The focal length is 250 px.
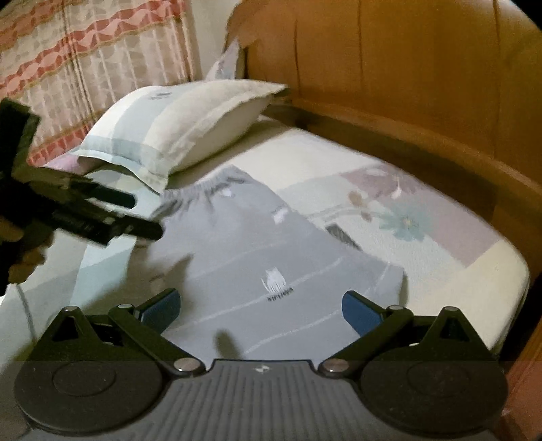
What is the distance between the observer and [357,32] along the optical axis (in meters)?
0.31

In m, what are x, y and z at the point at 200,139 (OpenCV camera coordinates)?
(-0.118, -0.177, 0.443)

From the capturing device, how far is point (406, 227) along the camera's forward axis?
232 millimetres

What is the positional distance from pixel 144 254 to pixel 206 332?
0.14 meters

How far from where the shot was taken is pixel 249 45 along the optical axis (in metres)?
0.82

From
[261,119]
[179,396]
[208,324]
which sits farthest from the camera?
[261,119]

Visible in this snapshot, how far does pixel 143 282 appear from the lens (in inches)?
8.79

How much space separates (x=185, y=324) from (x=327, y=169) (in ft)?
0.98

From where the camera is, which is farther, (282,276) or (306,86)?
(306,86)

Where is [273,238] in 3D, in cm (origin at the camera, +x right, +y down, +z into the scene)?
(1.0, 0.5, 23.0)

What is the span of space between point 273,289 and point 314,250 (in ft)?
0.17

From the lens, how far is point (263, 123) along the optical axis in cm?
70.9

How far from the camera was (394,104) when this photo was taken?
1.007 feet

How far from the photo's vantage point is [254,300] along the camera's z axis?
183 mm

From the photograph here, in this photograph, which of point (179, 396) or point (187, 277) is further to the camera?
point (187, 277)

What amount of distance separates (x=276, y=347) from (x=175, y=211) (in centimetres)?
23.3

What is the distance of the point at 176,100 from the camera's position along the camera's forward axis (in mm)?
464

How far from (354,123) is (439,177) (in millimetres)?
189

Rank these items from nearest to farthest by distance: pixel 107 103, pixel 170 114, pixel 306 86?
1. pixel 170 114
2. pixel 306 86
3. pixel 107 103

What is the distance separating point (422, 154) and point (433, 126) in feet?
0.15

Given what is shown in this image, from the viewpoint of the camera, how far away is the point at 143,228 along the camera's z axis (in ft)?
0.63

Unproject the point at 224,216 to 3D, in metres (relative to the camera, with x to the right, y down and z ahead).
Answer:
(-0.043, -0.018, 0.276)

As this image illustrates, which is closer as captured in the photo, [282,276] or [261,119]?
[282,276]
